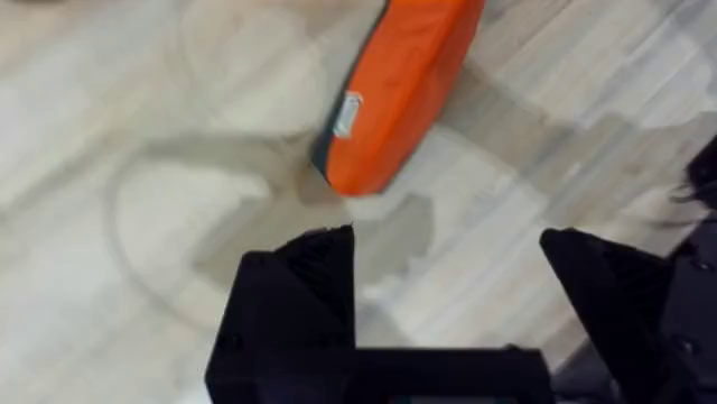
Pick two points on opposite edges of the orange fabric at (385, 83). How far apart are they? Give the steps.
Actual size ≈ 8.2 cm
Endpoints: (355, 70), (440, 109)
Apparent size = √((440 - 355)² + (109 - 70)²) = 94 px
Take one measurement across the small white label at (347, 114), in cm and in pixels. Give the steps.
Actual size ≈ 3.9 cm
Endpoints: (339, 137), (355, 93)
Apparent size = √((355 - 339)² + (137 - 93)²) = 47 px
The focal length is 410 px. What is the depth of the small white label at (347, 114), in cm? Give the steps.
Depth = focal length × actual size / apparent size = 410 × 3.9 / 47 = 34.0 cm
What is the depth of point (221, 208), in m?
0.37
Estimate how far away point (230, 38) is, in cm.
36.4
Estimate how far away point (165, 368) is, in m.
0.36
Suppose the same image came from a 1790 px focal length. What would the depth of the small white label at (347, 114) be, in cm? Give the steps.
Depth = focal length × actual size / apparent size = 1790 × 3.9 / 47 = 148.5 cm
